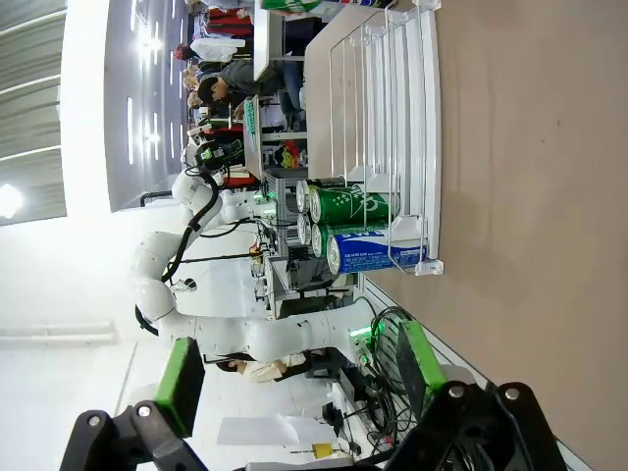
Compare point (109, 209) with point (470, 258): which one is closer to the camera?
Point (470, 258)

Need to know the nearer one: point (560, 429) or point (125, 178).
Point (560, 429)

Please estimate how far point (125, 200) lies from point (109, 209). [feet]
1.9 ft

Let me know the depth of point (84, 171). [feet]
12.7 ft

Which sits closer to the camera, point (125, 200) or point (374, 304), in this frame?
Point (374, 304)

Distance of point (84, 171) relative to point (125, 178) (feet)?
2.6 ft

